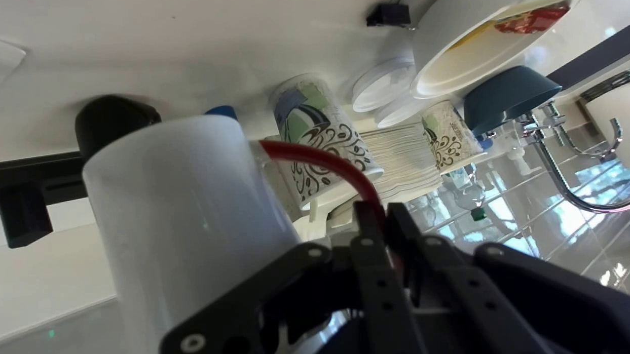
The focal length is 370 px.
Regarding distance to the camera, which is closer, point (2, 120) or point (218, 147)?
point (218, 147)

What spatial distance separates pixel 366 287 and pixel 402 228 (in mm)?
49

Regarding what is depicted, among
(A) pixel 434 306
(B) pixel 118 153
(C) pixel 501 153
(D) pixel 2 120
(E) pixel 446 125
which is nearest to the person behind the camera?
(A) pixel 434 306

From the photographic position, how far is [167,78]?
0.274 meters

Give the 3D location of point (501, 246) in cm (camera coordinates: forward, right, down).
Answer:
(12.1, 6.0, 2.3)

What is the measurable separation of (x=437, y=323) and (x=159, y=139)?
0.121 metres

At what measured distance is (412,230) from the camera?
137mm

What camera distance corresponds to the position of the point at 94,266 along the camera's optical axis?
1.579 ft

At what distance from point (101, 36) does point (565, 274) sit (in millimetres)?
247

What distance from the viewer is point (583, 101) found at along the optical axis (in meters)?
1.393

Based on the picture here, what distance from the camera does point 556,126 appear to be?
1.239 meters

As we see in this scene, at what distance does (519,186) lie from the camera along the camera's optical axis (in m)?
1.114

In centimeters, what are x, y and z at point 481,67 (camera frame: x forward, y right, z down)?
(40.5, 18.0, -11.9)

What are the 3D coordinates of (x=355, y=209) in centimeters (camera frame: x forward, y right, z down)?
(16.2, 1.7, 1.4)

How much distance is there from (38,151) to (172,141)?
0.706 feet

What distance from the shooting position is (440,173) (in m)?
0.672

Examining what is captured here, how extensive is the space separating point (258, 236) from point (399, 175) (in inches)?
21.06

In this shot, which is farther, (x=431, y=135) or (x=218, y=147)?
(x=431, y=135)

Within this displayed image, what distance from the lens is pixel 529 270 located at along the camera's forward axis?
4.30 inches

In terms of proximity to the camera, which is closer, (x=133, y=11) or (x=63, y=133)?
(x=133, y=11)

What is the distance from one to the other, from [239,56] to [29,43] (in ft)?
0.428

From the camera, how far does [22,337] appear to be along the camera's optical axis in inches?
17.17

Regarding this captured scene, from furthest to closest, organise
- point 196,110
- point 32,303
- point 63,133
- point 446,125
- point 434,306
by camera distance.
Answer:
point 446,125 → point 32,303 → point 196,110 → point 63,133 → point 434,306
